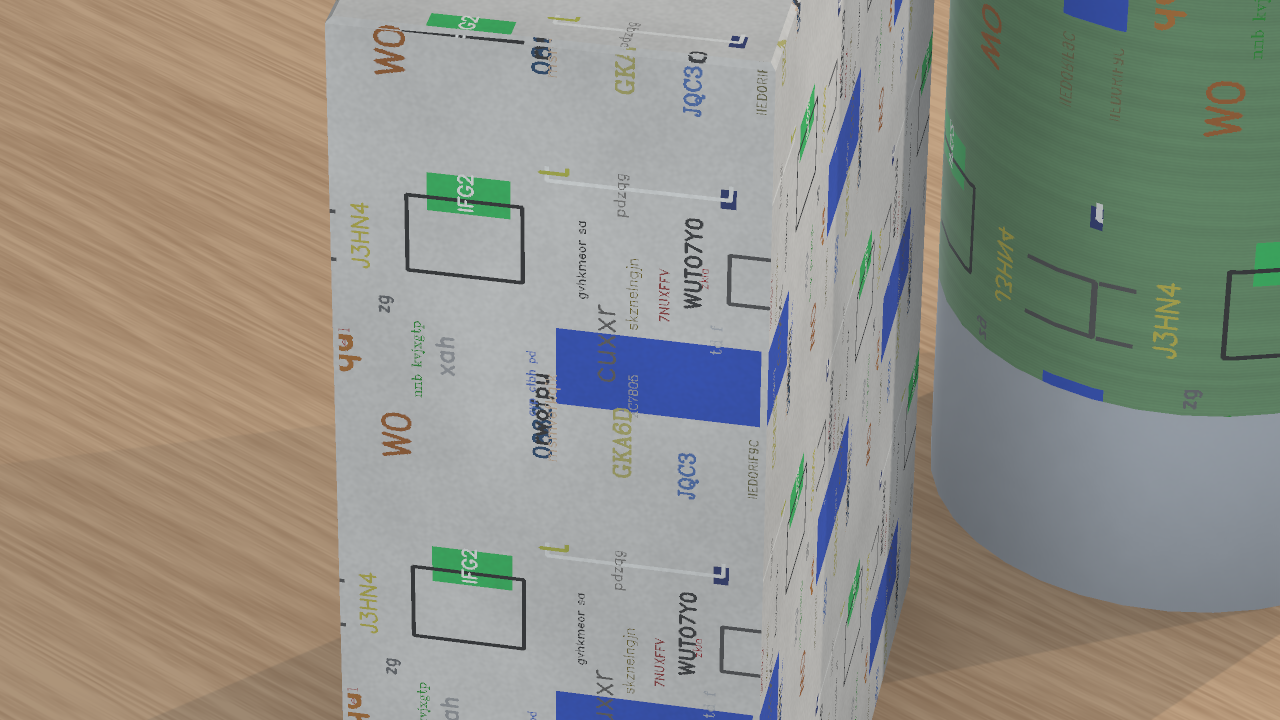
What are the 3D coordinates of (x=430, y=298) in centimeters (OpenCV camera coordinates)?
(-2.8, -0.8, 75.6)

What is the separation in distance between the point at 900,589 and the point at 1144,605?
0.139ft

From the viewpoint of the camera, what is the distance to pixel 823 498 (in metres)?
0.827

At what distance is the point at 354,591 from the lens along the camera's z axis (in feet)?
2.577

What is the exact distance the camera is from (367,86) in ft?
2.427

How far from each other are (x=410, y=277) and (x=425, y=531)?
4.1 centimetres

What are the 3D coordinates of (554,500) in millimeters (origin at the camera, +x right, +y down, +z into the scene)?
(-12, 19, 770)

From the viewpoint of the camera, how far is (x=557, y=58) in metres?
0.732

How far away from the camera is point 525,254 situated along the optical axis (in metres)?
0.749

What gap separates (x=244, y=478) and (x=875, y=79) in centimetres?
19.4

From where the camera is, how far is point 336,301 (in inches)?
29.90

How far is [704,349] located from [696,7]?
0.047 meters

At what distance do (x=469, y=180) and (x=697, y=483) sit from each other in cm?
5.4

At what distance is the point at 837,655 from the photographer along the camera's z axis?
86.7 centimetres

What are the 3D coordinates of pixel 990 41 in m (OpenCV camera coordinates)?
(0.057, -0.052, 0.917)

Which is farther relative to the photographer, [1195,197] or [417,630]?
[1195,197]

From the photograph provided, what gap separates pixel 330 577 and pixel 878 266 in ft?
0.462

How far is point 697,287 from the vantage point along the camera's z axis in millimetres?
747

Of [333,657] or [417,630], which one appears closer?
[417,630]

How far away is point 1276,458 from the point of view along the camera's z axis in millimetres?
936
